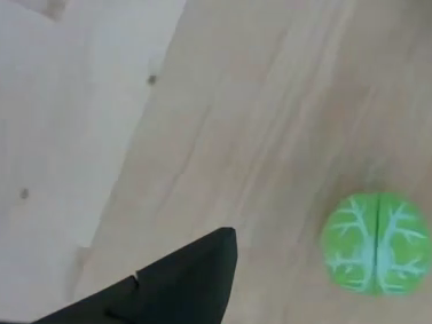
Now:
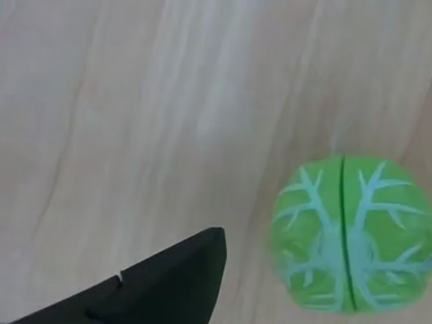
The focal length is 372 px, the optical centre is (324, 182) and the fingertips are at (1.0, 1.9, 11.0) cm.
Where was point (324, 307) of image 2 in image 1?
[354, 288]
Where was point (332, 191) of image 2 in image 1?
[371, 216]
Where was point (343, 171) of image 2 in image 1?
[379, 203]
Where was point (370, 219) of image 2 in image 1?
[393, 237]
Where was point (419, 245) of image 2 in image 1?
[420, 258]
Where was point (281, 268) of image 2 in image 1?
[331, 259]
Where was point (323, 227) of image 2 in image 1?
[363, 238]
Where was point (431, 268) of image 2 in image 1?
[427, 267]
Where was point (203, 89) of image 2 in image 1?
[286, 131]
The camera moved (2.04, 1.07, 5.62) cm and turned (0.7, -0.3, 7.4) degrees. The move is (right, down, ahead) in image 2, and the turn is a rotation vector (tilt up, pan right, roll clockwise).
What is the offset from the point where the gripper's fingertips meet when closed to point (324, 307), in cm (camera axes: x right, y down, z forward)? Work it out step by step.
Match in image 1: (354, 288)
Lens distortion: small
Corrected for the turn = (354, 288) rotated by (-0.7, 0.3, -7.4) degrees = (370, 288)
Disparity in x = 370 − 324 = 46 px
Pixels from centre = 370 − 324 = 46 px
Depth = (focal length × move right − pixels from centre × move ahead) / disparity = (372 × 2.04 − 46 × 5.62) / 46 = (758.88 − 258.52) / 46 = 500.36 / 46 = 10.9 cm
Right of the camera = (x − centre x) × depth / focal length = (324 − 324) × 10.9 / 372 = 0.0 cm
Down from the camera = (y − centre y) × depth / focal length = (307 − 182) × 10.9 / 372 = 3.7 cm
From the fingertips = (right, down, depth) − fingertips = (0.0, 3.7, 10.9) − (1.0, 1.9, 11.0) = (-1.0, 1.8, -0.1) cm
Between the fingers? maybe
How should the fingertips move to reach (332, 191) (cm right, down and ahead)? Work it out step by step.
Match in image 1: (371, 216)
Lens distortion: small
Corrected for the turn = (371, 216) rotated by (-0.7, 0.3, -7.4) degrees = (377, 214)
Disparity in x = 377 − 332 = 45 px
Pixels from centre = 377 − 324 = 53 px
Depth = (focal length × move right − pixels from centre × move ahead) / disparity = (372 × 2.04 − 53 × 5.62) / 45 = (758.88 − 297.86) / 45 = 461.02 / 45 = 10.2 cm
Right of the camera = (x − centre x) × depth / focal length = (332 − 324) × 10.2 / 372 = 0.2 cm
Down from the camera = (y − centre y) × depth / focal length = (191 − 182) × 10.2 / 372 = 0.2 cm
From the fingertips = (right, down, depth) − fingertips = (0.2, 0.2, 10.2) − (1.0, 1.9, 11.0) = (-0.8, -1.7, -0.8) cm
Between the fingers? no
